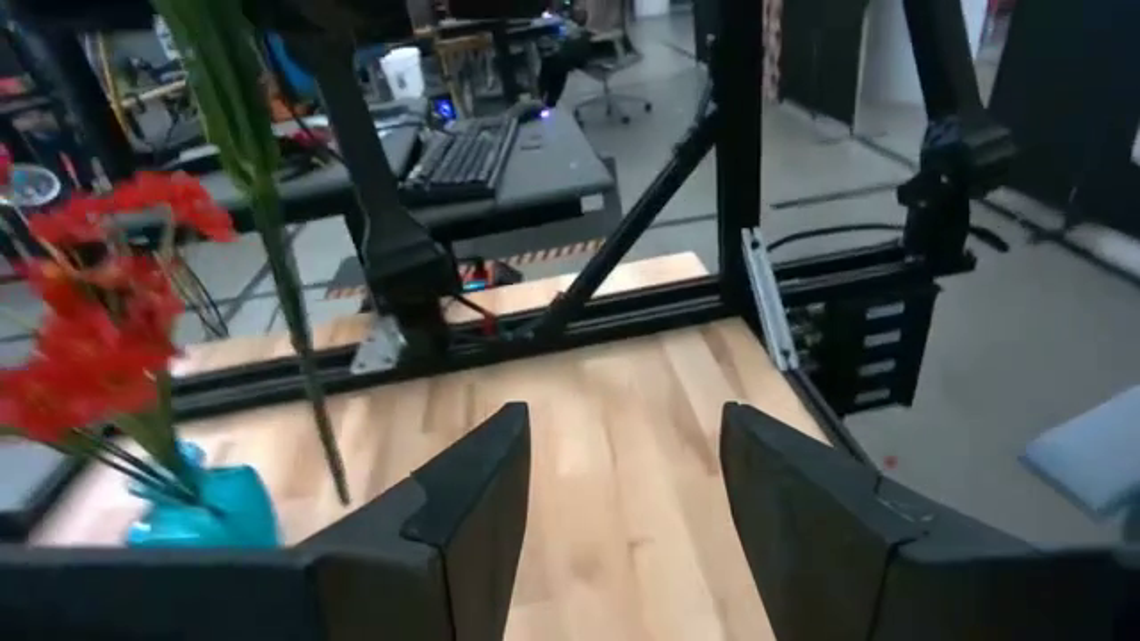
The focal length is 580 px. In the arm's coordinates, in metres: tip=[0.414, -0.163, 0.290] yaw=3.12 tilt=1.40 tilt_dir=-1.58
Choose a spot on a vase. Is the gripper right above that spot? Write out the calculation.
Vase: pixel (227, 522)
Where the gripper would land: below the picture
Gap right in the picture ≈ -0.284 m
Gap up in the picture ≈ 0.200 m
Picture right, in the arm's axes = (cos(yaw), sin(yaw)) = (cos(3.12), sin(3.12)) = (-1.000, 0.022)
Picture up, in the arm's axes = (-sin(yaw), cos(yaw)) = (-0.022, -1.000)
Move = gap right * picture right + gap up * picture up = -0.284 * (-1.000, 0.022) + 0.200 * (-0.022, -1.000) = (0.280, -0.206) m
Target = tip + move = (0.414, -0.163) + (0.280, -0.206) = (0.694, -0.369) m
Length of the move = sqrt(0.280^2 + (-0.206)^2) = 0.348 m
Lined up (within 0.02 m)? 0.348 >= 0.02, so no
